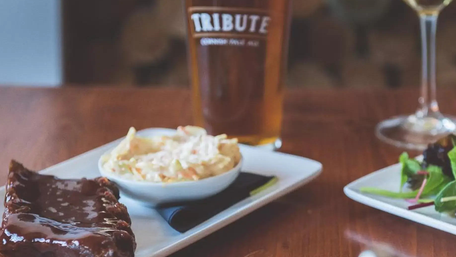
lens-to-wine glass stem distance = 100.3 centimetres
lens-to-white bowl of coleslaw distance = 79.5 centimetres
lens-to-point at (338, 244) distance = 76.2 centimetres
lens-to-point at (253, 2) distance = 89.8 centimetres
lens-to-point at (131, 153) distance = 82.1 centimetres
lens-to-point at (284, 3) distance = 91.8 centimetres
